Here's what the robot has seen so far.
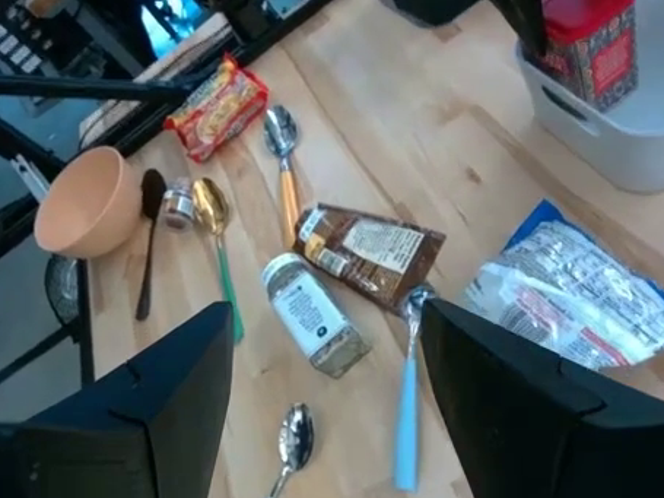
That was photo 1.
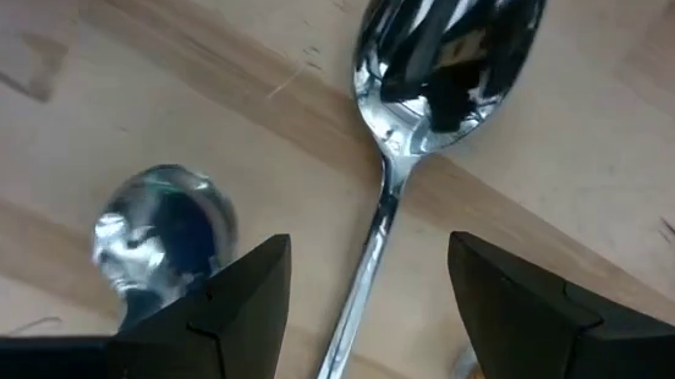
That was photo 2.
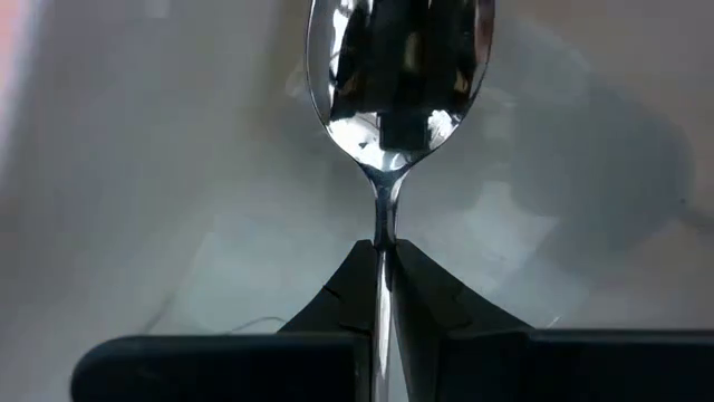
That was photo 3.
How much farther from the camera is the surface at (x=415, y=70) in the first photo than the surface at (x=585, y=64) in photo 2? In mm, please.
404mm
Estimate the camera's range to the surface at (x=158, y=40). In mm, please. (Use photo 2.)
About 103mm
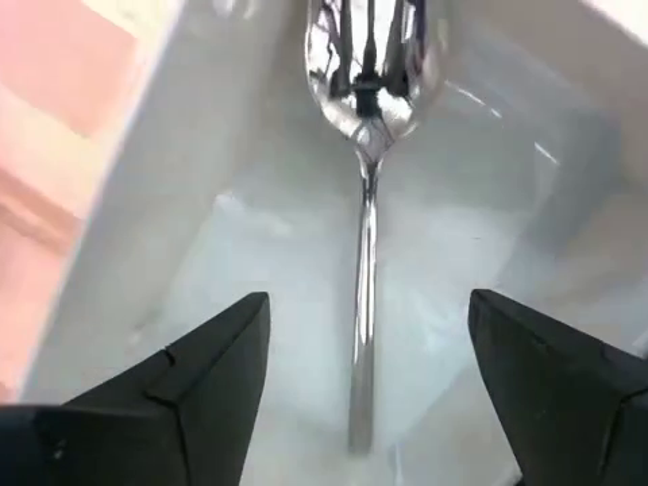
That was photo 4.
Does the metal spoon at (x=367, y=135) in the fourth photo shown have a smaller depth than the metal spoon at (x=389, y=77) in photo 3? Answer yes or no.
No
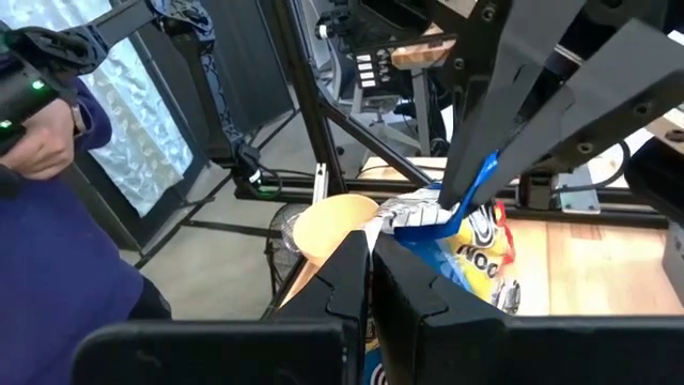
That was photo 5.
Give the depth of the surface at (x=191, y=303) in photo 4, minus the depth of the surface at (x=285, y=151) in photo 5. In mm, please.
-2790mm
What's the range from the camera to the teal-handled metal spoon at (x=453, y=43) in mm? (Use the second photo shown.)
About 93mm
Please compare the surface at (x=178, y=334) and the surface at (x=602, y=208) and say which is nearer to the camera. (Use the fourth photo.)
The surface at (x=602, y=208)
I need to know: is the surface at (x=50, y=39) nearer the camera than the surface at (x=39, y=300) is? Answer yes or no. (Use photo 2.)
Yes
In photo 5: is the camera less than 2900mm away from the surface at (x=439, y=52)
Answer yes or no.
Yes
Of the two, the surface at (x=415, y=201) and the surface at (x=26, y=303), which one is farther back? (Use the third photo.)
The surface at (x=26, y=303)
